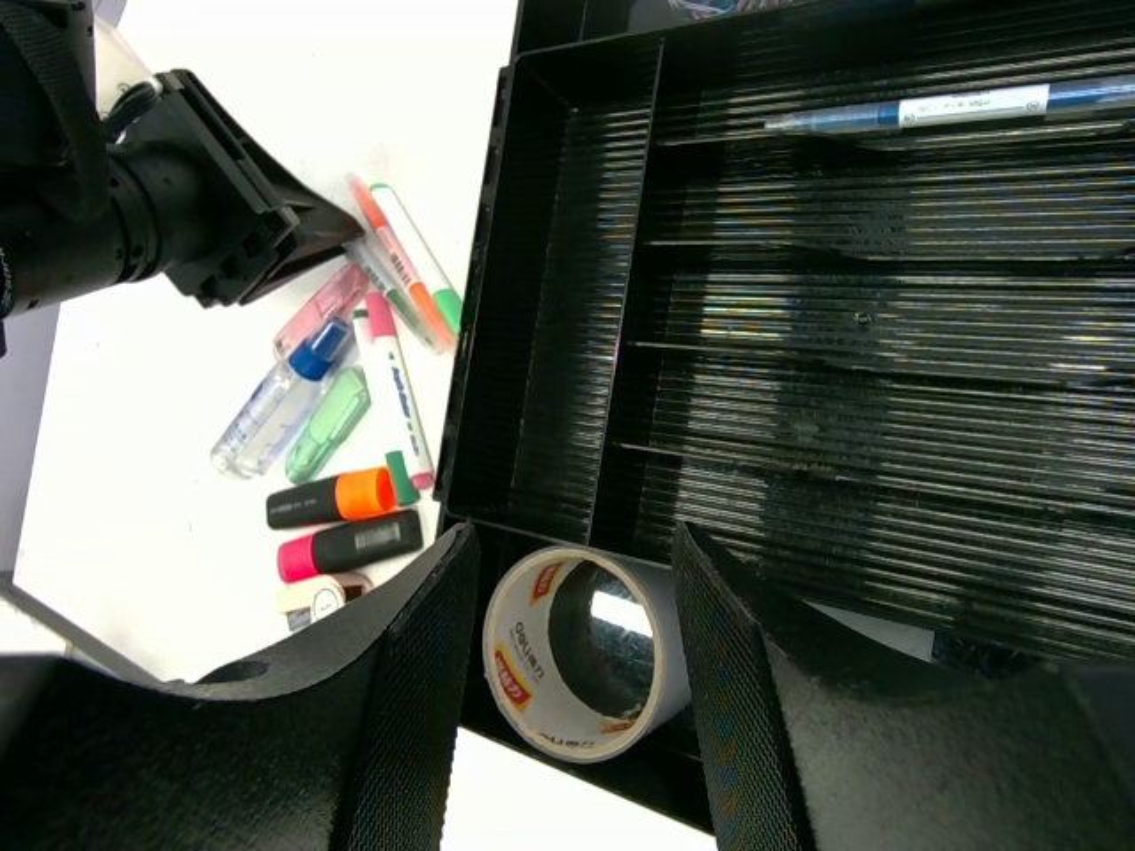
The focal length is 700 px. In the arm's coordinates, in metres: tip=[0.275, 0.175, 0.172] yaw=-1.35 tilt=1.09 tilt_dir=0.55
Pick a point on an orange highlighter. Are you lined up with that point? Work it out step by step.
Orange highlighter: at (399, 261)
Where the gripper would land if it went straight down: (783, 517)
Gap right in the picture ≈ -0.218 m
Gap up in the picture ≈ 0.149 m
Picture right, in the arm's axes = (cos(yaw), sin(yaw)) = (cos(-1.35), sin(-1.35)) = (0.219, -0.976)
Picture up, in the arm's axes = (-sin(yaw), cos(yaw)) = (0.976, 0.219)
Move = gap right × picture right + gap up × picture up = -0.218 × (0.219, -0.976) + 0.149 × (0.976, 0.219) = (0.098, 0.245) m
New position = tip + move = (0.275, 0.175) + (0.098, 0.245) = (0.373, 0.420) m
Distance to move = √(0.098² + 0.245²) = 0.264 m
Lined up (within 0.02 m)? 0.264 ≥ 0.02, so no
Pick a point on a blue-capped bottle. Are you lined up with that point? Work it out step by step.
Blue-capped bottle: at (266, 426)
Where the gripper would land if it went straight down: (783, 517)
Gap right in the picture ≈ -0.311 m
Gap up in the picture ≈ 0.056 m
Picture right, in the arm's axes = (cos(yaw), sin(yaw)) = (cos(-1.35), sin(-1.35)) = (0.219, -0.976)
Picture up, in the arm's axes = (-sin(yaw), cos(yaw)) = (0.976, 0.219)
Move = gap right × picture right + gap up × picture up = -0.311 × (0.219, -0.976) + 0.056 × (0.976, 0.219) = (-0.013, 0.316) m
New position = tip + move = (0.275, 0.175) + (-0.013, 0.316) = (0.262, 0.491) m
Distance to move = √((-0.013)² + 0.316²) = 0.316 m
Lined up (within 0.02 m)? 0.316 ≥ 0.02, so no
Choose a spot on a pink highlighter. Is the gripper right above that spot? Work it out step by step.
Pink highlighter: at (344, 288)
Where the gripper would land if it went straight down: (783, 517)
Gap right in the picture ≈ -0.260 m
Gap up in the picture ≈ 0.139 m
Picture right, in the arm's axes = (cos(yaw), sin(yaw)) = (cos(-1.35), sin(-1.35)) = (0.219, -0.976)
Picture up, in the arm's axes = (-sin(yaw), cos(yaw)) = (0.976, 0.219)
Move = gap right × picture right + gap up × picture up = -0.260 × (0.219, -0.976) + 0.139 × (0.976, 0.219) = (0.079, 0.284) m
New position = tip + move = (0.275, 0.175) + (0.079, 0.284) = (0.354, 0.459) m
Distance to move = √(0.079² + 0.284²) = 0.295 m
Lined up (within 0.02 m)? 0.295 ≥ 0.02, so no
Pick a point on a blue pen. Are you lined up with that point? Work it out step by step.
Blue pen: at (1086, 96)
Where the gripper would land if it went straight down: (783, 517)
Gap right in the picture ≈ 0.111 m
Gap up in the picture ≈ 0.141 m
Picture right, in the arm's axes = (cos(yaw), sin(yaw)) = (cos(-1.35), sin(-1.35)) = (0.219, -0.976)
Picture up, in the arm's axes = (-sin(yaw), cos(yaw)) = (0.976, 0.219)
Move = gap right × picture right + gap up × picture up = 0.111 × (0.219, -0.976) + 0.141 × (0.976, 0.219) = (0.162, -0.077) m
New position = tip + move = (0.275, 0.175) + (0.162, -0.077) = (0.437, 0.098) m
Distance to move = √(0.162² + (-0.077)²) = 0.179 m
Lined up (within 0.02 m)? 0.179 ≥ 0.02, so no
